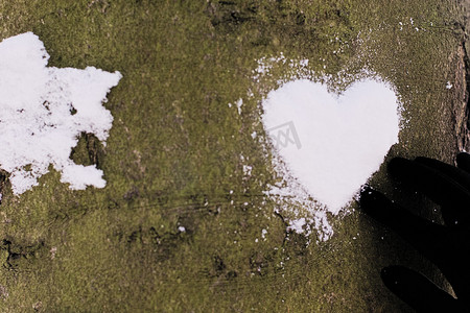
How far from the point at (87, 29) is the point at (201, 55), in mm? 90 mm
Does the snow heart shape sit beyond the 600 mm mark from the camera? no
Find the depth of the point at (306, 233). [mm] 348 mm
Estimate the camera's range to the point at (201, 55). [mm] 336 mm
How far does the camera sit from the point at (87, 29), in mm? 334 mm
